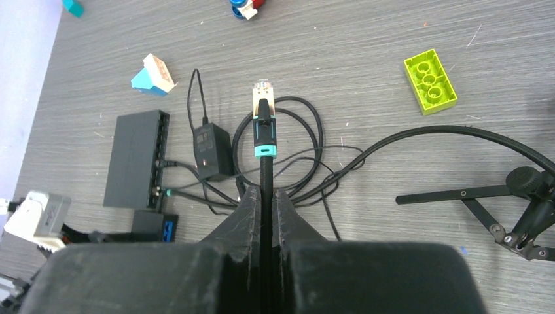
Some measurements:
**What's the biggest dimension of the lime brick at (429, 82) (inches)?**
Approximately 2.7 inches

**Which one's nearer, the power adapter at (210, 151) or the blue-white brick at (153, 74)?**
The power adapter

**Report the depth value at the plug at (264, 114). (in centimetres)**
Approximately 14.4 centimetres

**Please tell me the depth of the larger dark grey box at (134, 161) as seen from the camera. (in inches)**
Approximately 17.9 inches

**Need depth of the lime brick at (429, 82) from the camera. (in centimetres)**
Approximately 31.2 centimetres

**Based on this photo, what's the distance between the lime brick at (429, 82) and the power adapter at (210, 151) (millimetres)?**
Approximately 272 millimetres

